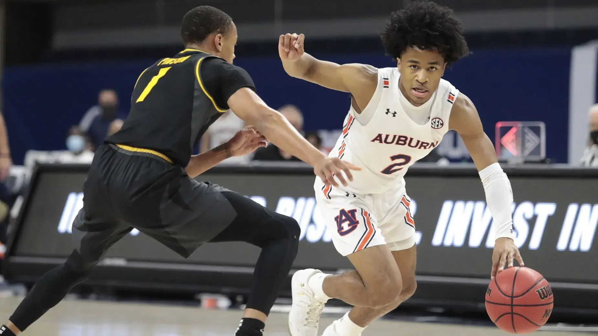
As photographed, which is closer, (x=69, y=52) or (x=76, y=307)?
(x=76, y=307)

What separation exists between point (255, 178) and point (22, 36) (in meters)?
18.2

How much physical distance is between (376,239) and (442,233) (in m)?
4.40

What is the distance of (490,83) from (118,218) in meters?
15.2

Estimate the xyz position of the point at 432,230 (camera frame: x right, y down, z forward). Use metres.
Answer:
(1.12, 0.53, 12.82)

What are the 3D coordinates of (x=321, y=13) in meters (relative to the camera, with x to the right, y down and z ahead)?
(0.40, -2.74, 26.87)

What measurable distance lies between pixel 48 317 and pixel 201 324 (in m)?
1.41

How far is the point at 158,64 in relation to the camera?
8.02 m

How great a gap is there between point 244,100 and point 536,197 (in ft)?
18.7

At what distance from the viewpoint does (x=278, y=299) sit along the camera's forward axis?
14086mm

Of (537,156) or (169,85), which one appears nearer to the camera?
(169,85)

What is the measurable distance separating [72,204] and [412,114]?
24.6ft

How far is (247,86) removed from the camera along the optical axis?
7.28 meters

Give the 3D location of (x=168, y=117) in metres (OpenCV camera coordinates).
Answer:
(-0.65, -0.25, 7.54)

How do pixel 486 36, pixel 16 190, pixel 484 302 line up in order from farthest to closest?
pixel 486 36
pixel 16 190
pixel 484 302

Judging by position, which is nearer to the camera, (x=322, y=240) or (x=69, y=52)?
(x=322, y=240)

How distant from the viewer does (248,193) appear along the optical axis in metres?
14.2

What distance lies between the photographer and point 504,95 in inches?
877

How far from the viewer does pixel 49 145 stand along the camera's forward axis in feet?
92.6

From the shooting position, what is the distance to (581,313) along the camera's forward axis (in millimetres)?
11617

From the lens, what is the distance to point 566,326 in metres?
11.7

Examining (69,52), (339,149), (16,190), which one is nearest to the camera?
(339,149)

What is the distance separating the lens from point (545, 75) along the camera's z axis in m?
21.6
